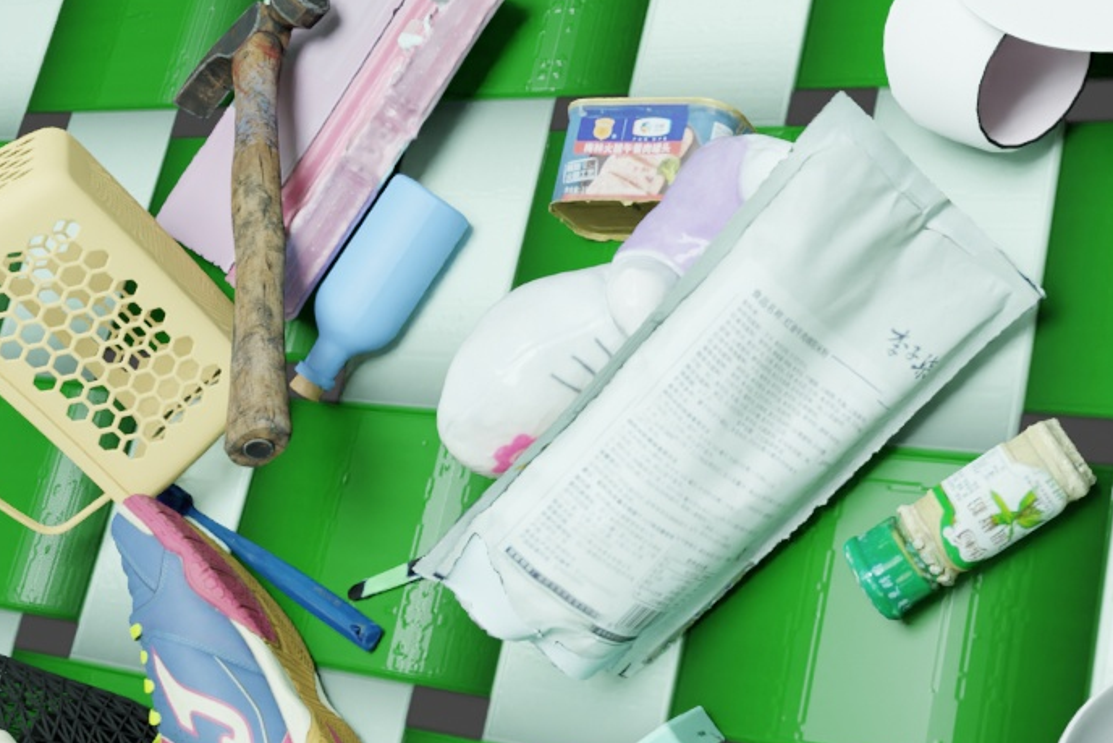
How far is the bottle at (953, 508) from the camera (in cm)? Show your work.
Opposite edges: (861, 587), (1077, 449)
Physical size ≈ 11.1 cm
Size in the image = sqrt((1077 - 861)^2 + (587 - 449)^2) = 256 px
Focal length ≈ 1480 px
Depth = focal length * physical size / size in the image = 1480 * 11.1 / 256 = 64.2 cm
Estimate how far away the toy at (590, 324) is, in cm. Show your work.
Opposite edges: (745, 134), (456, 461)
Physical size ≈ 20.2 cm
Size in the image = sqrt((745 - 456)^2 + (461 - 134)^2) = 436 px
Depth = focal length * physical size / size in the image = 1480 * 20.2 / 436 = 68.6 cm
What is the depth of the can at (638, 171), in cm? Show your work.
Opposite edges: (566, 129), (754, 129)
Physical size ≈ 9.6 cm
Size in the image = 754 - 566 = 188 px
Depth = focal length * physical size / size in the image = 1480 * 9.6 / 188 = 75.6 cm
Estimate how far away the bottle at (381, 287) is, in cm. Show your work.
Opposite edges: (435, 195), (301, 396)
Physical size ≈ 13.3 cm
Size in the image = sqrt((435 - 301)^2 + (396 - 195)^2) = 242 px
Depth = focal length * physical size / size in the image = 1480 * 13.3 / 242 = 81.3 cm
